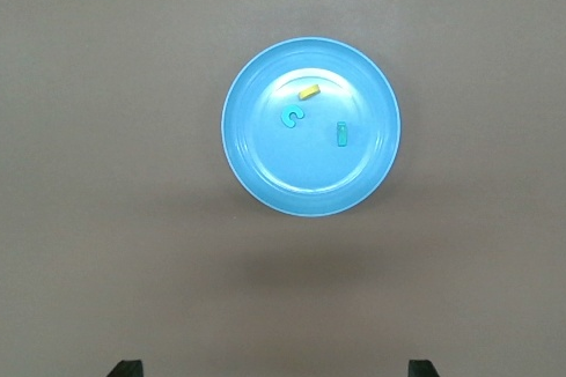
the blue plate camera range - 51.3 centimeters
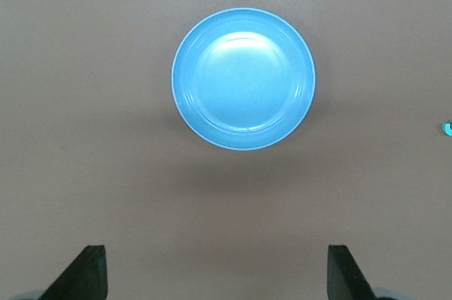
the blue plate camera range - 53.8 centimeters
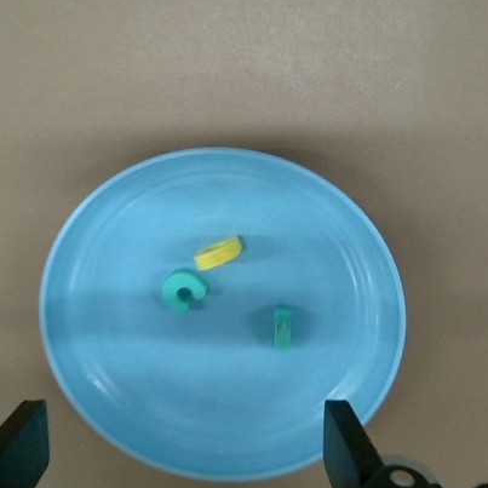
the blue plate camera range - 29.6 centimeters
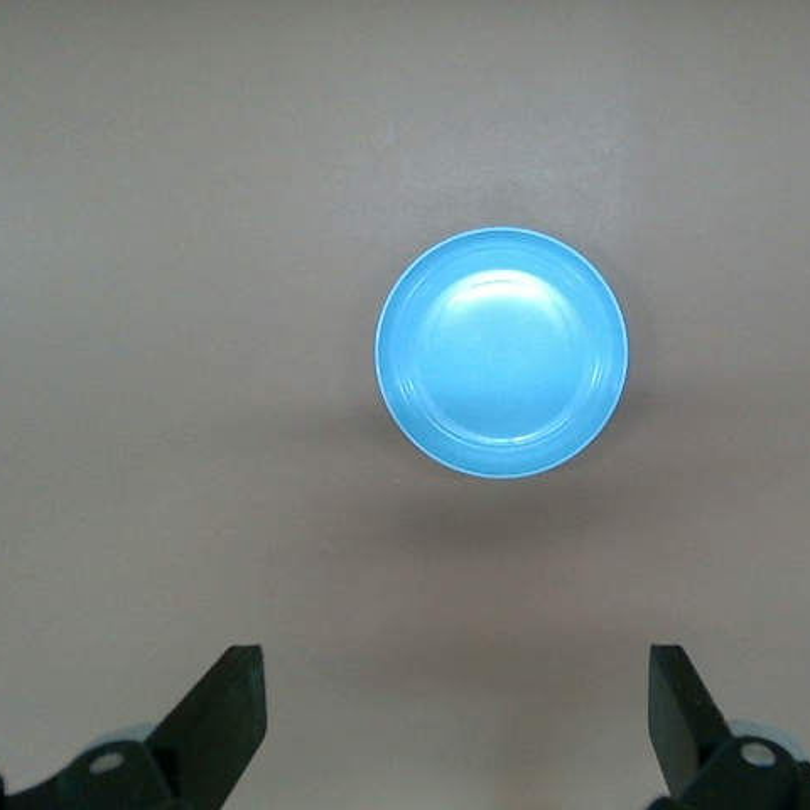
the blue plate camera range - 53.2 centimeters
